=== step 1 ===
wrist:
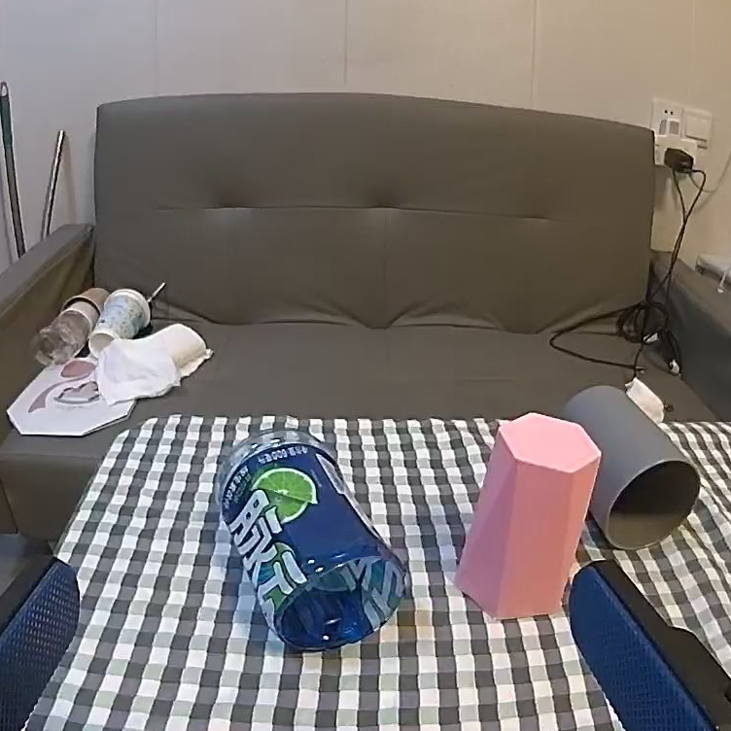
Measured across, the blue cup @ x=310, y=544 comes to 6.1 centimetres.
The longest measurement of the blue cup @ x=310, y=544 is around 11.7 centimetres.
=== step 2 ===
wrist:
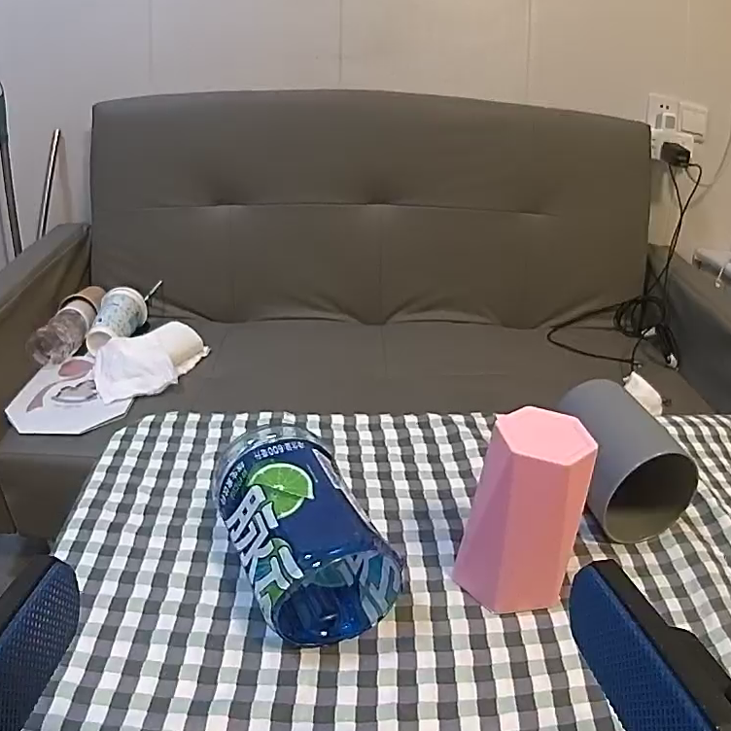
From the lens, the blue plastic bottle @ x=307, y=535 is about 25.8 centimetres away.
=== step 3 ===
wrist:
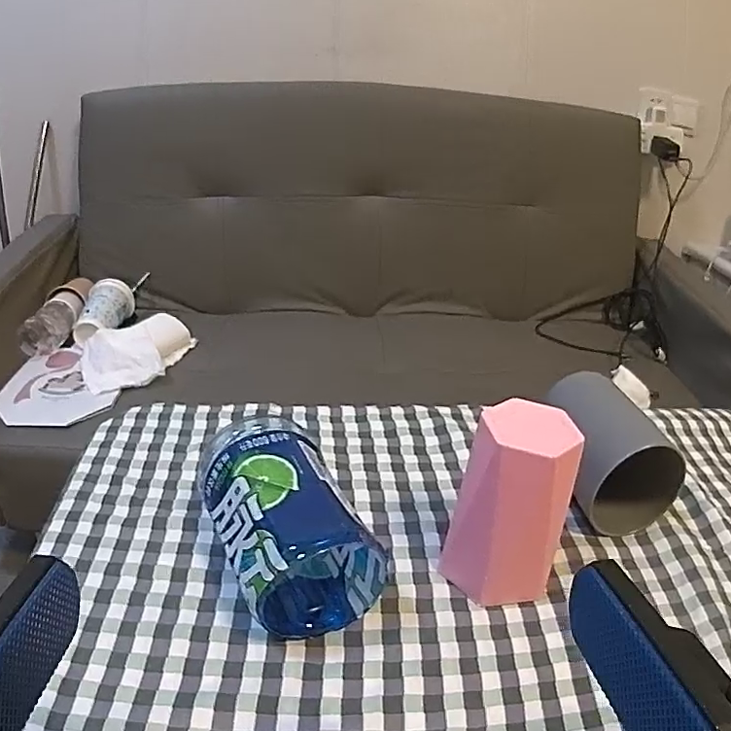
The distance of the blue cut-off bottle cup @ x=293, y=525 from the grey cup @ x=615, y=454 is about 18.9 centimetres.
